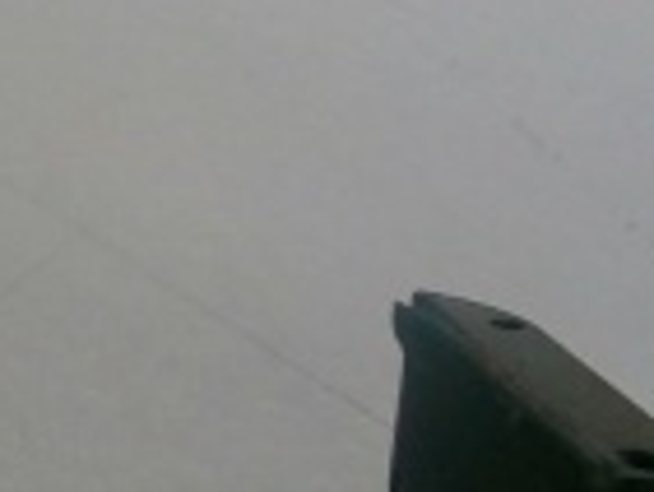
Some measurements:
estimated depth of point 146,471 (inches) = 5.6
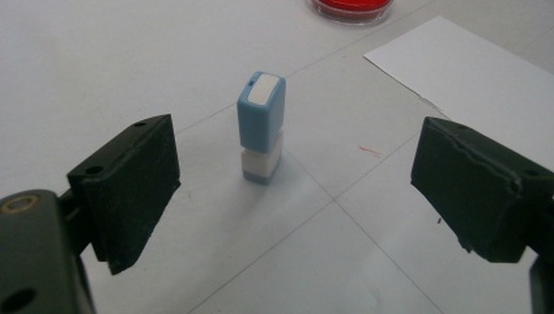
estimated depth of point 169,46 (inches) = 8.7
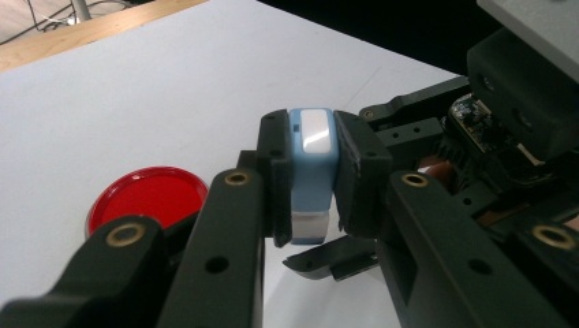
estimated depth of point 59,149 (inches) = 9.3
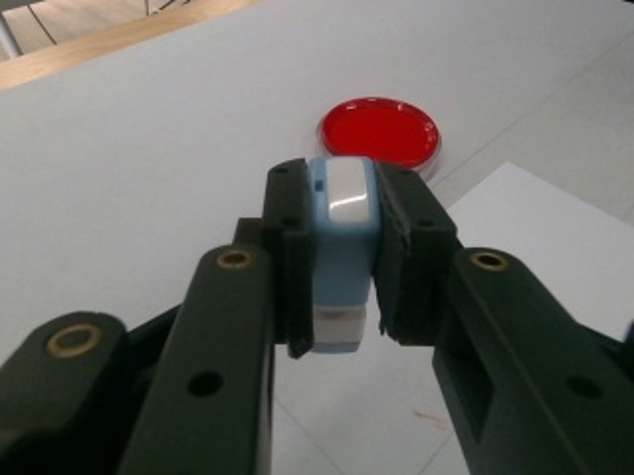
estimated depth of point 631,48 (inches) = 15.4
